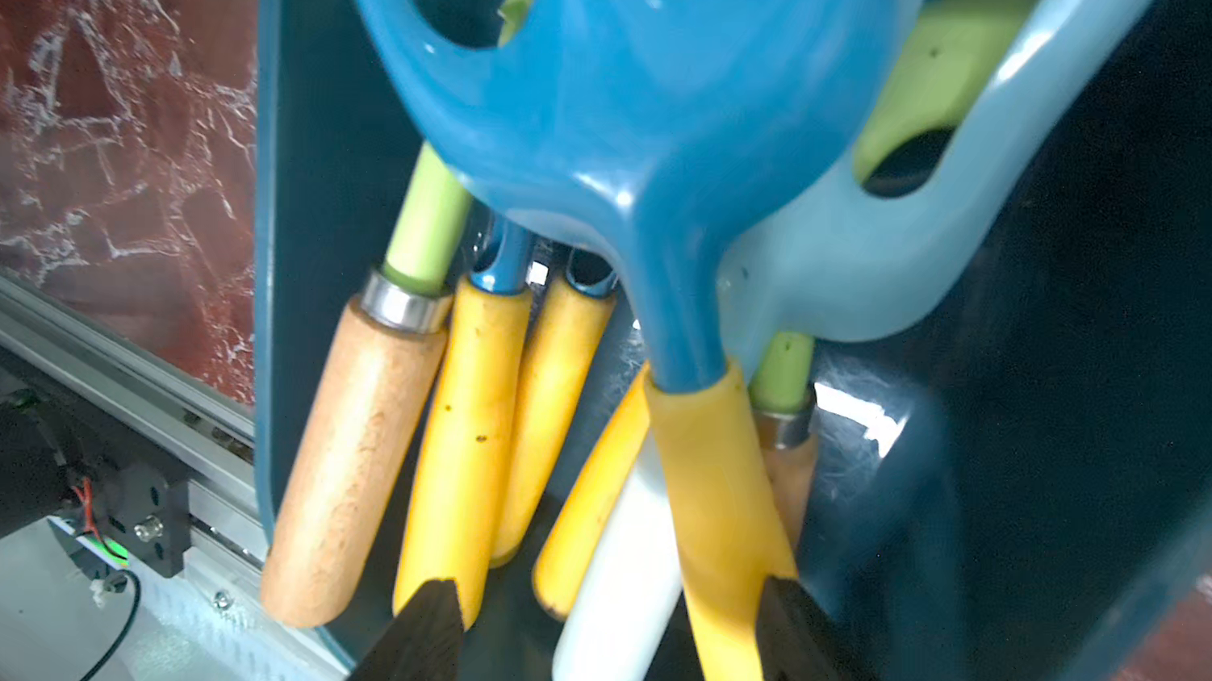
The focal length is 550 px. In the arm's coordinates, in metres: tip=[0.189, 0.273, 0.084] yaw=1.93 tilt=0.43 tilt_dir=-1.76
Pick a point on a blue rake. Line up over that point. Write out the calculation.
Blue rake: pixel (639, 97)
Going straight down, the gripper lands at: (655, 508)
Offset right in the picture ~ 0.005 m (measured parallel to the ground, though from here the point appears left of the landing spot)
Offset up in the picture ~ 0.078 m
Picture right, in the arm's axes = (cos(yaw), sin(yaw)) = (cos(1.93), sin(1.93)) = (-0.352, 0.936)
Picture up, in the arm's axes = (-sin(yaw), cos(yaw)) = (-0.936, -0.352)
Move = offset right * picture right + offset up * picture up = 0.005 * (-0.352, 0.936) + 0.078 * (-0.936, -0.352) = (-0.075, -0.023) m
New position = tip + move = (0.189, 0.273) + (-0.075, -0.023) = (0.114, 0.250) m
Distance to move = sqrt((-0.075)**2 + (-0.023)**2) = 0.078 m
Lined up before moving (within 0.02 m)? 0.078 >= 0.02, so no
